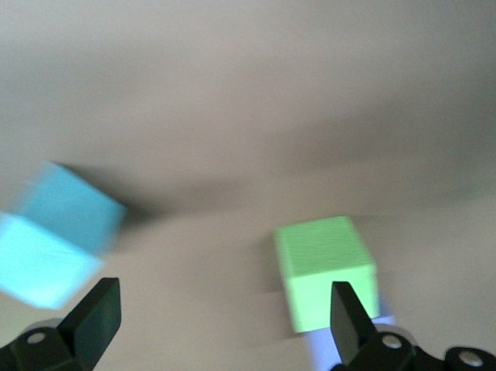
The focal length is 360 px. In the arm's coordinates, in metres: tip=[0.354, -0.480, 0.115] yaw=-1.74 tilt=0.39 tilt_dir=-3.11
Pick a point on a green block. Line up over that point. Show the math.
Green block: at (323, 266)
Spot straight below the gripper: (221, 175)
Gap right in the image ≈ 0.069 m
Gap up in the image ≈ -0.050 m
Image right, in the arm's axes = (cos(yaw), sin(yaw)) = (cos(-1.74), sin(-1.74)) = (-0.168, -0.986)
Image up, in the arm's axes = (-sin(yaw), cos(yaw)) = (0.986, -0.168)
Move = gap right × image right + gap up × image up = 0.069 × (-0.168, -0.986) + (-0.050) × (0.986, -0.168) = (-0.061, -0.060) m
New position = tip + move = (0.354, -0.480) + (-0.061, -0.060) = (0.293, -0.540) m
Distance to move = √((-0.061)² + (-0.060)²) = 0.086 m
Lined up to begin with (within 0.02 m)? 0.086 ≥ 0.02, so no
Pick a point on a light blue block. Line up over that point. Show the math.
Light blue block: at (42, 233)
Spot straight below the gripper: (221, 175)
Gap right in the image ≈ -0.106 m
Gap up in the image ≈ 0.001 m
Image right, in the arm's axes = (cos(yaw), sin(yaw)) = (cos(-1.74), sin(-1.74)) = (-0.168, -0.986)
Image up, in the arm's axes = (-sin(yaw), cos(yaw)) = (0.986, -0.168)
Move = gap right × image right + gap up × image up = -0.106 × (-0.168, -0.986) + 0.001 × (0.986, -0.168) = (0.019, 0.104) m
New position = tip + move = (0.354, -0.480) + (0.019, 0.104) = (0.373, -0.376) m
Distance to move = √(0.019² + 0.104²) = 0.106 m
Lined up to begin with (within 0.02 m)? 0.106 ≥ 0.02, so no
